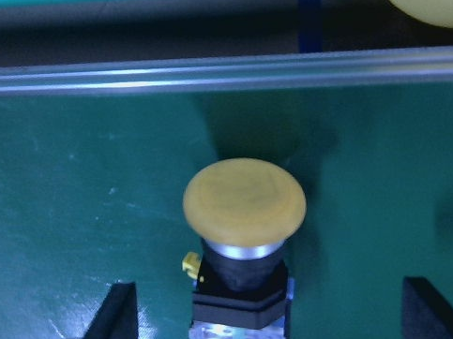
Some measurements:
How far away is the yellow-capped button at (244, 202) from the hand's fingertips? 4.6 centimeters
